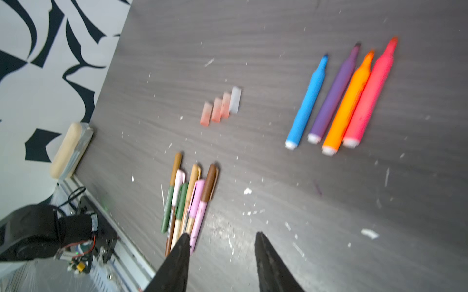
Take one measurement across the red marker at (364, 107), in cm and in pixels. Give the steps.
Physical size ≈ 12.9 cm
Edges: (348, 147), (395, 37)
Size in pixels = √((395 − 348)² + (147 − 37)²) = 120 px
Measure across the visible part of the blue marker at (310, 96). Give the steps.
Physical size ≈ 12.5 cm
Edges: (289, 149), (327, 54)
Size in pixels = √((327 − 289)² + (149 − 54)²) = 102 px
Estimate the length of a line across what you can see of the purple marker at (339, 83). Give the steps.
Physical size ≈ 12.5 cm
Edges: (312, 143), (359, 43)
Size in pixels = √((359 − 312)² + (143 − 43)²) = 110 px
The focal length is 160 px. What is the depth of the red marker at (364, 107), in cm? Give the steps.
Distance from the camera = focal length × physical size ÷ size in pixels = 160 × 12.9 ÷ 120 = 17.2 cm
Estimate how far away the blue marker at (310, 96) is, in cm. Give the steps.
Distance from the camera = focal length × physical size ÷ size in pixels = 160 × 12.5 ÷ 102 = 19.6 cm
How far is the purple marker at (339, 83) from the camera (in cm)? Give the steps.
Distance from the camera = focal length × physical size ÷ size in pixels = 160 × 12.5 ÷ 110 = 18.2 cm
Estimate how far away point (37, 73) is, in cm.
48.0
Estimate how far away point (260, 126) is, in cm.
24.6
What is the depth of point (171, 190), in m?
0.297
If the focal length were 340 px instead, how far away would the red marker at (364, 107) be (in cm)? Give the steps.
Distance from the camera = focal length × physical size ÷ size in pixels = 340 × 12.9 ÷ 120 = 36.5 cm
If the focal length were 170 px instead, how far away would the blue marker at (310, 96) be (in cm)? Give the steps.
Distance from the camera = focal length × physical size ÷ size in pixels = 170 × 12.5 ÷ 102 = 20.8 cm
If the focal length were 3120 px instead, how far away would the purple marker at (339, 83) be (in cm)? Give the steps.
Distance from the camera = focal length × physical size ÷ size in pixels = 3120 × 12.5 ÷ 110 = 354.5 cm
